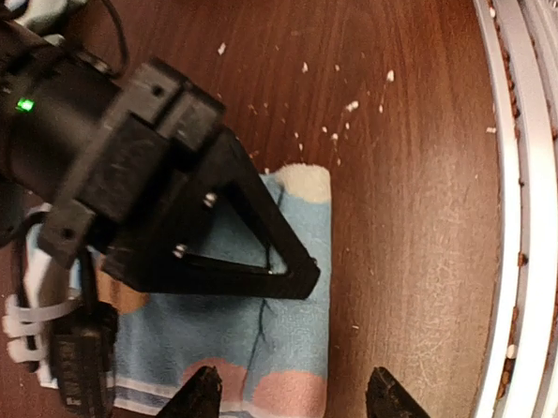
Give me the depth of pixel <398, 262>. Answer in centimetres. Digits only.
15.1
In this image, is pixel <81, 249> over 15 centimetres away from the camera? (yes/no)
no
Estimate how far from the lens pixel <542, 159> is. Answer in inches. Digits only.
5.6
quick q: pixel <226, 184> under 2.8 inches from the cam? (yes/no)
no
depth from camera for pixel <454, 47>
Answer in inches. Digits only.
6.6
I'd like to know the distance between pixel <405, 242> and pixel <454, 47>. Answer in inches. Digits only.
5.3
